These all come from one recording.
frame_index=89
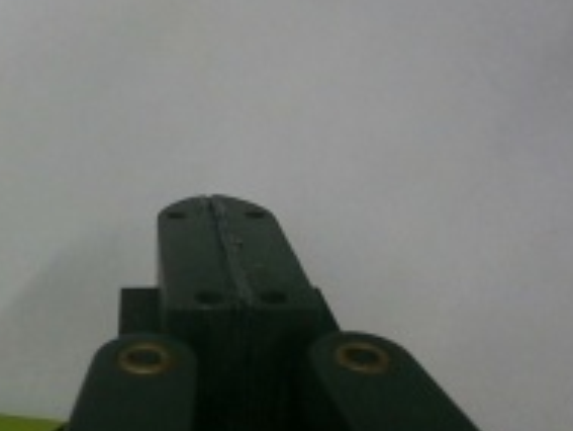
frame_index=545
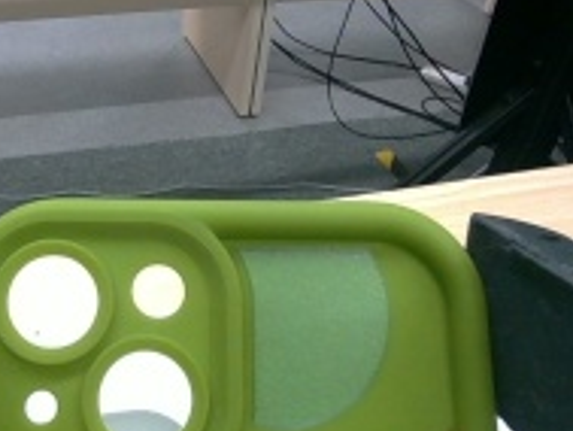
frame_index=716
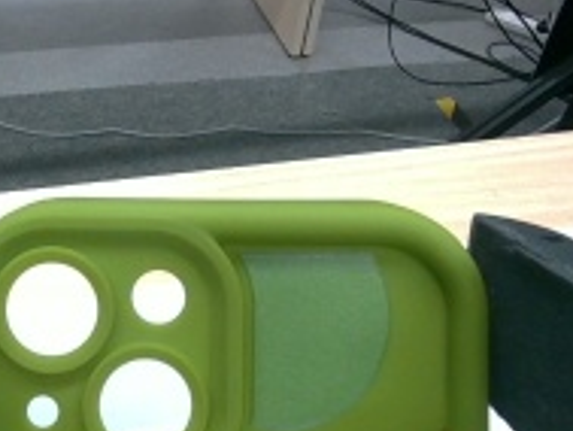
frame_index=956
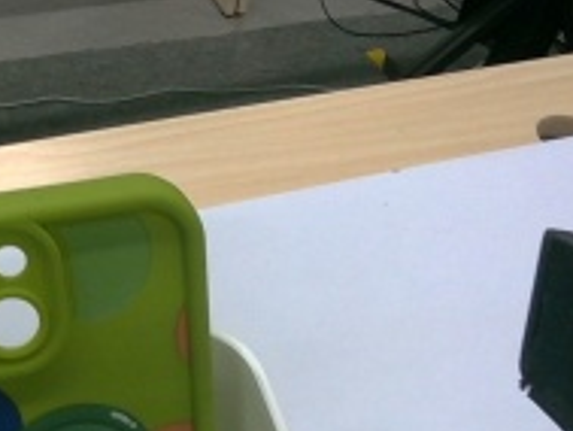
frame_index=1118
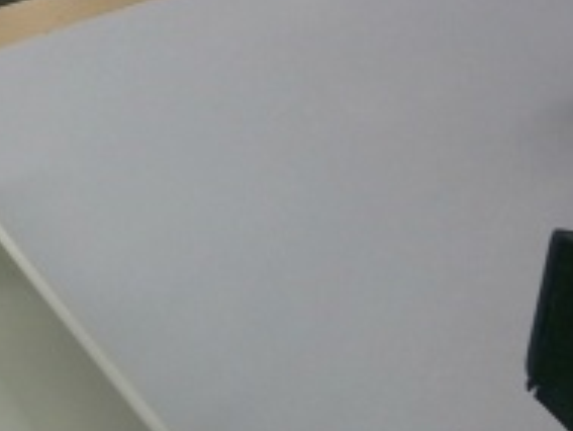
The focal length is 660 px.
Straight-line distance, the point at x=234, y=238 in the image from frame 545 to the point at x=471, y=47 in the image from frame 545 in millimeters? 2390 millimeters
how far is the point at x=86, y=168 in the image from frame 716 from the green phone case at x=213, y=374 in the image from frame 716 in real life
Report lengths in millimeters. 1322 millimeters
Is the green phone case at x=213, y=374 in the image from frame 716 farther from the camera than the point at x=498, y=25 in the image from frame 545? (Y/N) N
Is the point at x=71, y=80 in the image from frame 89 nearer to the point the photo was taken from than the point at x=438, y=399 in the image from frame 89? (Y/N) N
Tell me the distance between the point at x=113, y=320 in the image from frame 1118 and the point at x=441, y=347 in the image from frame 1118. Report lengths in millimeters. 137 millimeters
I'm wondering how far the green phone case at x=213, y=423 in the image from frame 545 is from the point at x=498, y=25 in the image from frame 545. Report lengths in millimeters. 1428 millimeters
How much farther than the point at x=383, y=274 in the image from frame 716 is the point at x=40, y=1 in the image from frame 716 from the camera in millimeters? 1732 millimeters
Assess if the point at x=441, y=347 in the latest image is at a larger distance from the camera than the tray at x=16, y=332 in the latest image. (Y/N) Y
